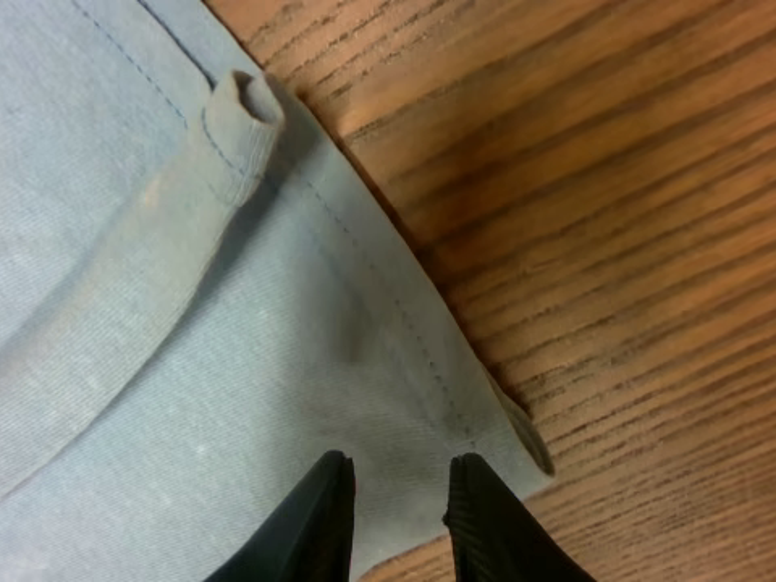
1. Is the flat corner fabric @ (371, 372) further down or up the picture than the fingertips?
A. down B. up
B.
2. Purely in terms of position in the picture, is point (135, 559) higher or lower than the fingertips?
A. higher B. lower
B.
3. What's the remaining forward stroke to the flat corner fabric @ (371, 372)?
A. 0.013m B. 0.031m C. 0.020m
B.
